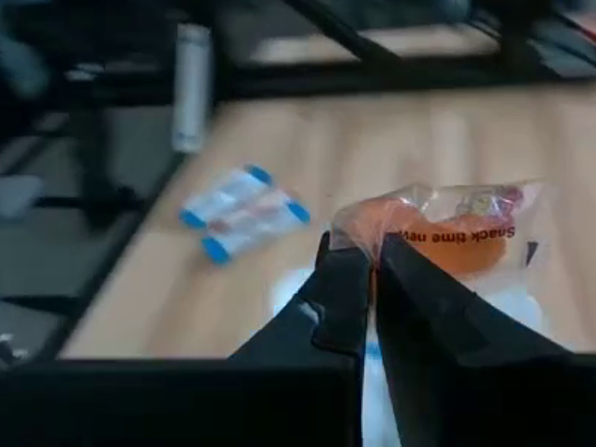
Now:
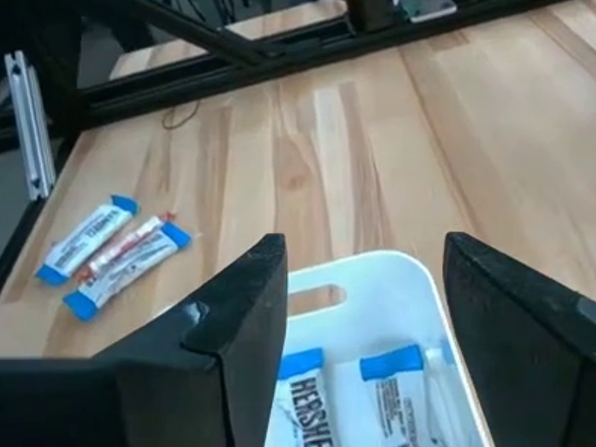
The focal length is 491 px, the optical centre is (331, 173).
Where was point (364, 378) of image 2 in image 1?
hidden
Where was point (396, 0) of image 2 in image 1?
[542, 48]
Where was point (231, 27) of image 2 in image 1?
[373, 35]
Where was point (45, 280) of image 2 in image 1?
[186, 221]
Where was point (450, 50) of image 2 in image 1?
[582, 102]
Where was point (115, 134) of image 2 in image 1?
[255, 111]
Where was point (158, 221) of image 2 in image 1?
[286, 197]
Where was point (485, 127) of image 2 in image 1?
out of view
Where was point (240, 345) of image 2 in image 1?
on the gripper
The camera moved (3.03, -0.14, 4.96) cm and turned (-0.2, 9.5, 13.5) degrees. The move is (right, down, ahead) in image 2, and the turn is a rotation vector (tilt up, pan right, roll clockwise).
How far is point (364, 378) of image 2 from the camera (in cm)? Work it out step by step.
Match in image 1: hidden, so can't triangulate
Depth ~ 24.8 cm
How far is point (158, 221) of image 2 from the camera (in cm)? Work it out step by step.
Match in image 1: (286, 197)
Lens distortion: small
With the camera's turn undone = (286, 197) rotated by (0.2, -9.5, -13.5) degrees = (210, 216)
Parallax in x = 210 - 158 = 52 px
Pixels from centre = 210 - 331 = -121 px
Depth = (focal length * move right - pixels from centre * move ahead) / parallax = (491 * 3.03 - (-121) * 4.96) / 52 = (1487.73 - (-600.16)) / 52 = 2087.89 / 52 = 40.2 cm
